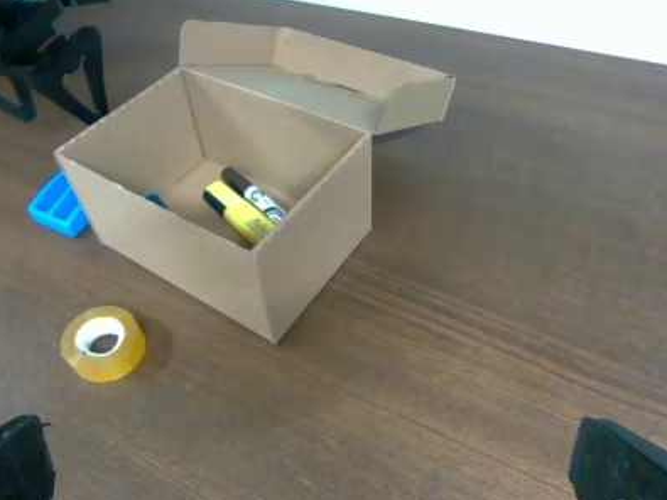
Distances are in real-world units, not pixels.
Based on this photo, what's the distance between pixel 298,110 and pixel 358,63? 14.0 cm
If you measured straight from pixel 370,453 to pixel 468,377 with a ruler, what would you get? I'd say 8.5 cm.
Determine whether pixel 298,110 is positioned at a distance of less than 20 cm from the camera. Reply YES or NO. NO
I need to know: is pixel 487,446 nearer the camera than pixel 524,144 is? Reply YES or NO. YES
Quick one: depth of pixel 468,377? Roughly 37.5 cm.
